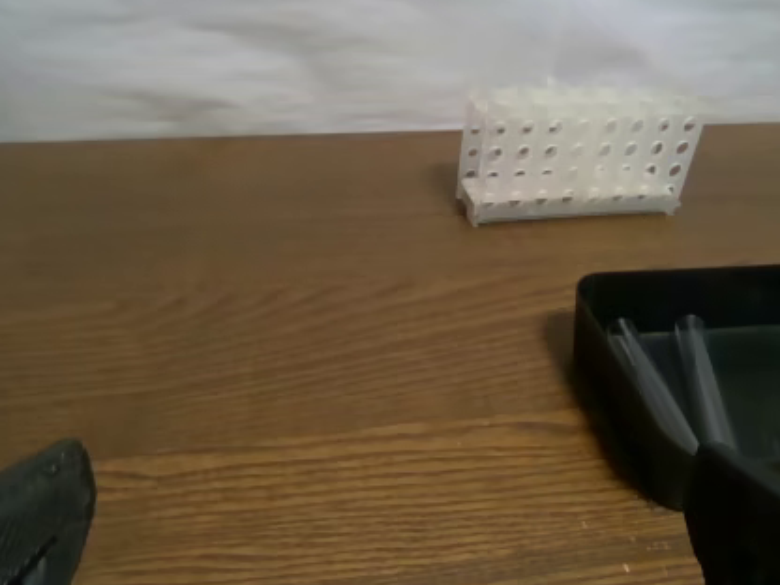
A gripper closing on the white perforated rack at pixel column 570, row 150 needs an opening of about 99 mm.
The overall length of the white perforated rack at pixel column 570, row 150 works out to 188 mm.
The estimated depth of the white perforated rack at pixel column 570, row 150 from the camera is 461 mm.
